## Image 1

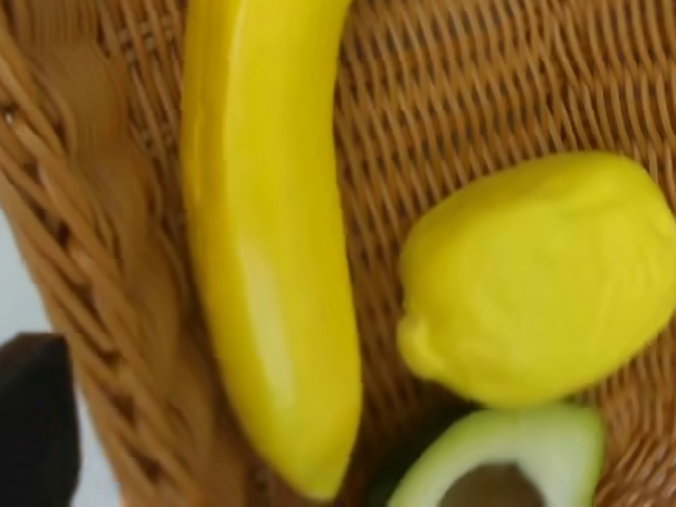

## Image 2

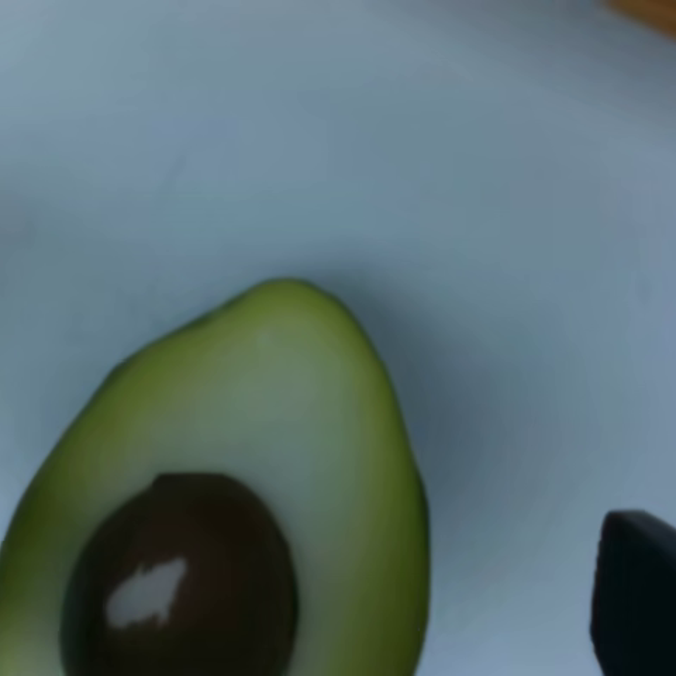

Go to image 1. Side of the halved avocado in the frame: right.
